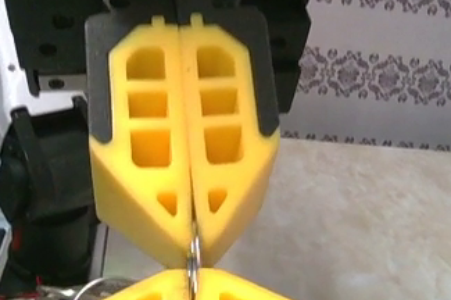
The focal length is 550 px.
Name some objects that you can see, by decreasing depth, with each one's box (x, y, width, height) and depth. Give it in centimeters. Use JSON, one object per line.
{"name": "yellow toy block", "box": [179, 15, 100, 252], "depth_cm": 14.8}
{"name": "yellow toy block", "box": [90, 19, 102, 249], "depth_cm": 13.3}

